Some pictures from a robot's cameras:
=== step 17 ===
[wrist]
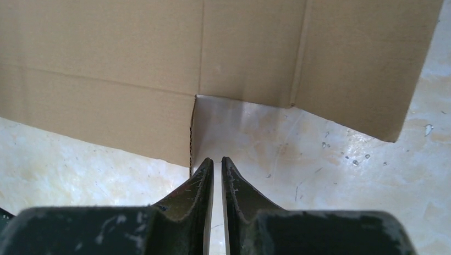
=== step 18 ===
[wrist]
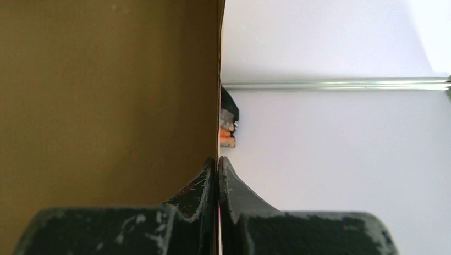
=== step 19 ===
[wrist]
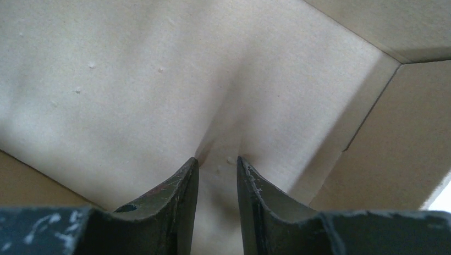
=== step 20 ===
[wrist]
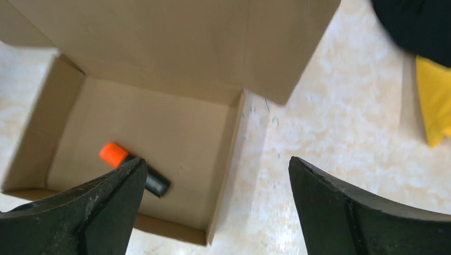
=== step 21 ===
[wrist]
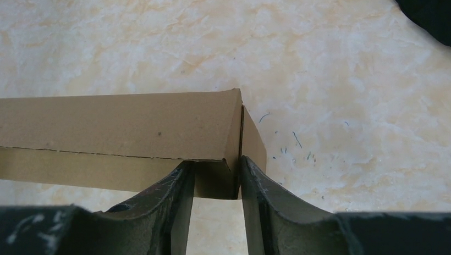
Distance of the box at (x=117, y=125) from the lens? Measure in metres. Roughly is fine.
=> Close to 0.16 meters.
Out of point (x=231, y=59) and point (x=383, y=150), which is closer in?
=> Point (x=383, y=150) is nearer.
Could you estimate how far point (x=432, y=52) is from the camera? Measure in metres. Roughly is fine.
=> Roughly 0.31 meters from the viewpoint.
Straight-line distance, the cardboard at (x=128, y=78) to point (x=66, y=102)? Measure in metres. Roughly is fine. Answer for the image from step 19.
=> Estimated: 0.04 meters.
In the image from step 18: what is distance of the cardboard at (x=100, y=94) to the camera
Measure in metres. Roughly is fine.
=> Around 0.18 meters.
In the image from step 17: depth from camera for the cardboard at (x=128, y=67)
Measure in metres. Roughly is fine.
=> Roughly 0.16 meters from the viewpoint.
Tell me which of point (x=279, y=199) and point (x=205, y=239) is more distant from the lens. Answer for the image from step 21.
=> It's point (x=205, y=239).
